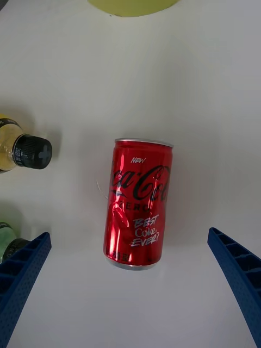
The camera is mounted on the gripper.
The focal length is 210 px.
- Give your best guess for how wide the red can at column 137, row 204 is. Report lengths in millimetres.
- 48 mm or so.
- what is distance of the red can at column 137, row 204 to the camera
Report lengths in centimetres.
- The red can at column 137, row 204 sits about 16.5 cm away.
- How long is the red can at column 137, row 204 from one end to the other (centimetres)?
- Around 10.0 cm, longest side.
